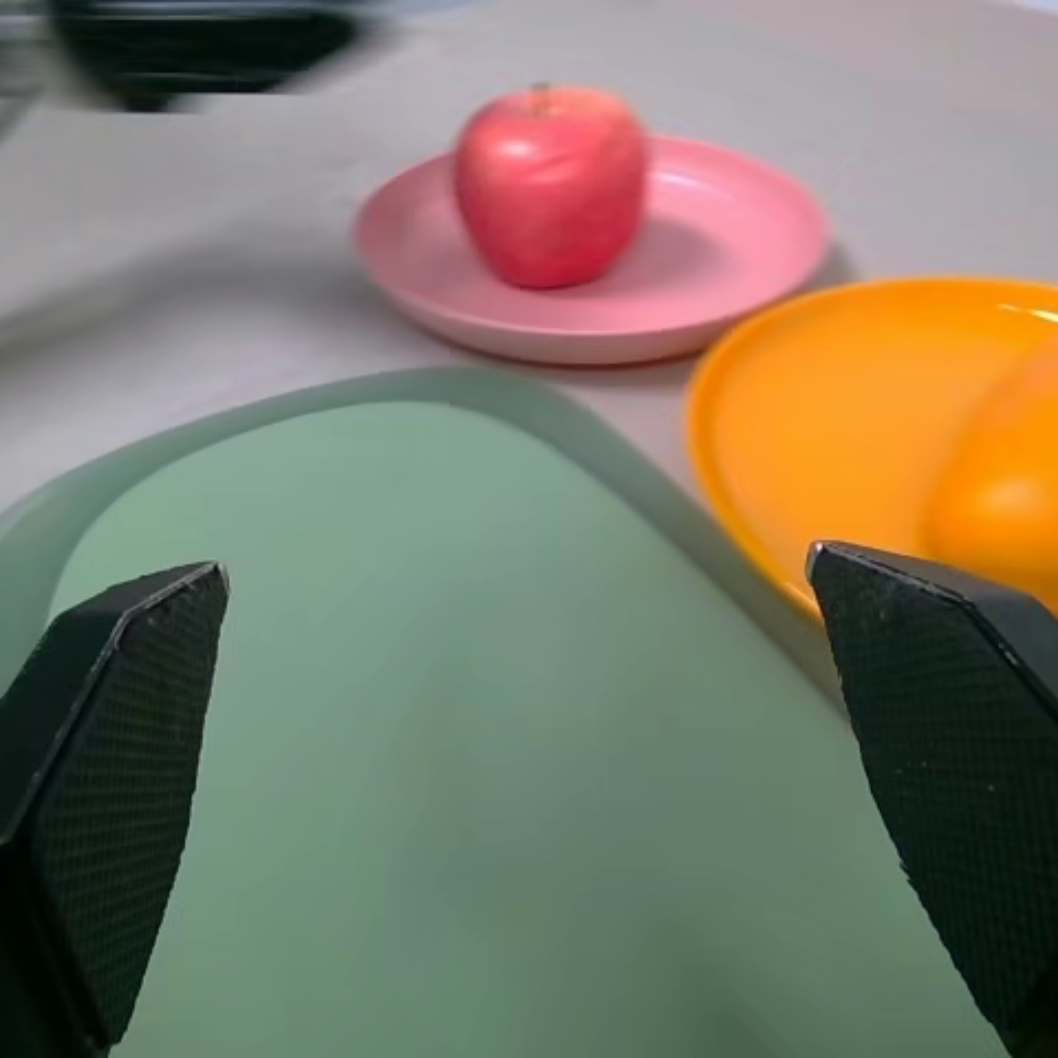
To pick up the apple near <554, 155>, how wide is it across? Report lengths in cm.
7.5
The apple near <554, 155> is how far from the camera? Report lengths in cm.
32.1
